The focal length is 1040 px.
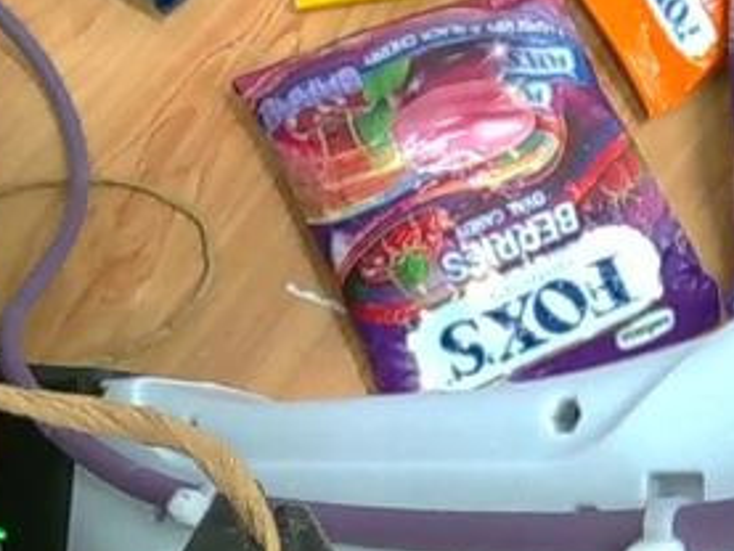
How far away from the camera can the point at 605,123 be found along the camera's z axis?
1.314 feet

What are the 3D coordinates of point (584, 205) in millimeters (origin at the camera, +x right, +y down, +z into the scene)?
(78, -25, 391)

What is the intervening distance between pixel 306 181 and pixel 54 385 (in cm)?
15.3

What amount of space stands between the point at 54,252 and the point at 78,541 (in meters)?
0.170

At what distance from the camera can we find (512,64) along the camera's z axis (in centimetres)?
39.6

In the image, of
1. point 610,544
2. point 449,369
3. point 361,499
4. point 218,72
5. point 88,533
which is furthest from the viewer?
point 218,72

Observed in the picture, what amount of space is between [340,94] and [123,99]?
8.6 centimetres

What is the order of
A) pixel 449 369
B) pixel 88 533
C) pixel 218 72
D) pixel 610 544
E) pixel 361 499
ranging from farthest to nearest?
pixel 218 72
pixel 449 369
pixel 88 533
pixel 361 499
pixel 610 544

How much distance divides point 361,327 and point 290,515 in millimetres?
253

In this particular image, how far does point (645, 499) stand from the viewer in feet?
0.473

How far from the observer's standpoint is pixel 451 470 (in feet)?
0.547

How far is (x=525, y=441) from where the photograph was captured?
0.525 feet

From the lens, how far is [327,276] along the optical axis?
39.9 cm

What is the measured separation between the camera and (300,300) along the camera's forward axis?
395 mm

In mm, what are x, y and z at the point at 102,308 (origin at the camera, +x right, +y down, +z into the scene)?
(-100, 13, 384)

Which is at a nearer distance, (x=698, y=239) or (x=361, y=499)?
(x=361, y=499)

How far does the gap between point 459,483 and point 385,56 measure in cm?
25.9

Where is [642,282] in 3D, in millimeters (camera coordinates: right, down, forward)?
(101, 3, 395)

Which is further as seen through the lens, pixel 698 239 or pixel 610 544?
pixel 698 239

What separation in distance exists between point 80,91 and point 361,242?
126 mm

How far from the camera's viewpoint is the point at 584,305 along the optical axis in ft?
1.271

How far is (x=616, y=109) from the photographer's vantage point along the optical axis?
1.412 feet
